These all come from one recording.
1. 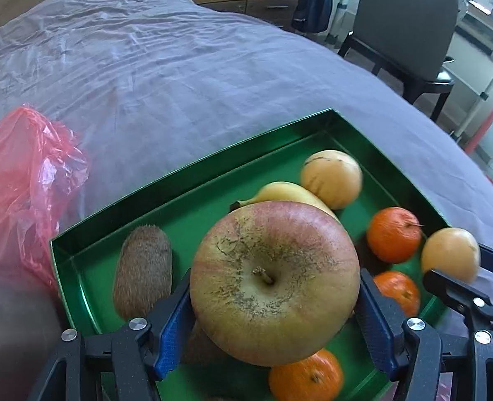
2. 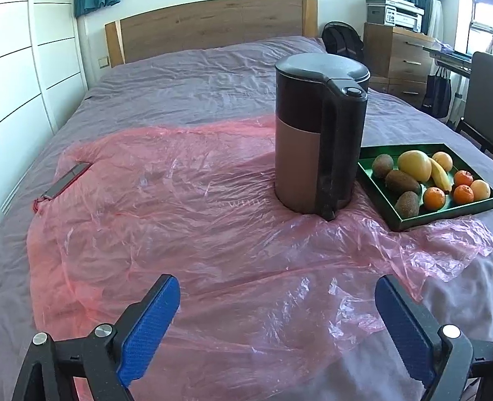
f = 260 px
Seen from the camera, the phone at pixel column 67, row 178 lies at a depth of 569 millimetres.
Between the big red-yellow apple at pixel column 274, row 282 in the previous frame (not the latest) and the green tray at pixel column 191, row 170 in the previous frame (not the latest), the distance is 141 millimetres.
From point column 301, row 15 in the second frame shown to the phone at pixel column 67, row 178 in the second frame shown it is 1803 millimetres.
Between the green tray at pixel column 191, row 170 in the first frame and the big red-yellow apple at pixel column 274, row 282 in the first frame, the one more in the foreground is the big red-yellow apple.
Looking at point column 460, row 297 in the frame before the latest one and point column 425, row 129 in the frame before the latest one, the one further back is point column 425, row 129 in the frame before the latest one.
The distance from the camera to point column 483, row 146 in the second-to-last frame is 1235 millimetres.
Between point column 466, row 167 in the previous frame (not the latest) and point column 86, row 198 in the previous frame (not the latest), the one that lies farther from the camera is point column 466, row 167 in the previous frame (not the latest).
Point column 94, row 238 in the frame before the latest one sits 180 millimetres from the camera.
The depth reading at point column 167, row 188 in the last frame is 462 millimetres.
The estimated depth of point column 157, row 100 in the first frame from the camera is 280 millimetres.
